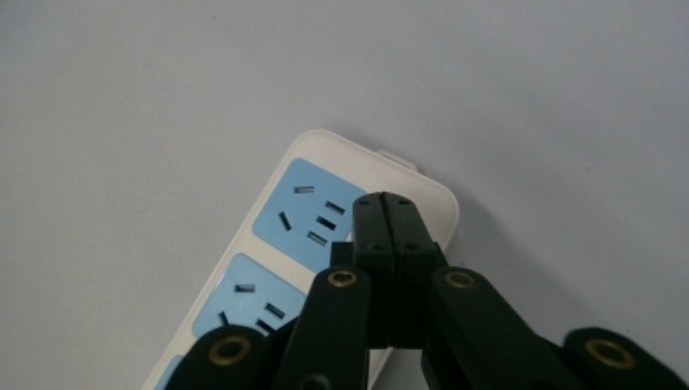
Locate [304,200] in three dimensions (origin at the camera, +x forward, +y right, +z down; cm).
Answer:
(13.2, -1.5, 0.2)

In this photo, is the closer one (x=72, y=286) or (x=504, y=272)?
(x=504, y=272)

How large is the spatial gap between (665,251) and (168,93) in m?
0.239

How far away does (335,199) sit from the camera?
5.09 inches

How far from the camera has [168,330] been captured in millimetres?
162

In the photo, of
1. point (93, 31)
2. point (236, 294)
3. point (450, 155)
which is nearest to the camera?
point (236, 294)

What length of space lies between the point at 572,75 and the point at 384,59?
0.083 metres

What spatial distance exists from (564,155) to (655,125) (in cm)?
3.5

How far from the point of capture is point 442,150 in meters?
0.156

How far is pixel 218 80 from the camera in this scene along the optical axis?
191 mm

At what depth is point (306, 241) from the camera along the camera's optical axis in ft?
0.418

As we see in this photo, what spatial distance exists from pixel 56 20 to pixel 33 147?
0.300 feet

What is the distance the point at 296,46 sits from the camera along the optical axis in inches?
7.33

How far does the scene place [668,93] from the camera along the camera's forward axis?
0.141 metres

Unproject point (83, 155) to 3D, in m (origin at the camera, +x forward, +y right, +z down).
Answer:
(0.200, -0.148, -0.023)

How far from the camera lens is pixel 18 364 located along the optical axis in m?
0.175

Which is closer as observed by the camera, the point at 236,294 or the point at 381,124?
the point at 236,294
